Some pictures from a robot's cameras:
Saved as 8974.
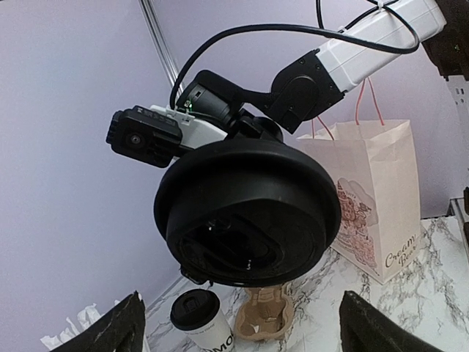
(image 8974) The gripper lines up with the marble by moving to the right.
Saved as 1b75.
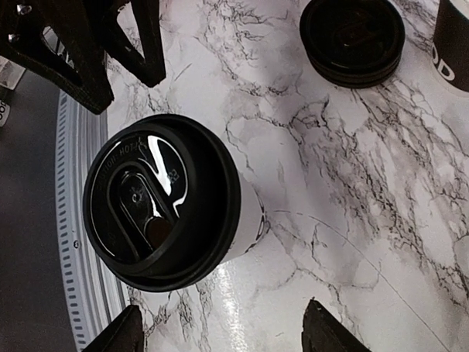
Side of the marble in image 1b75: right.
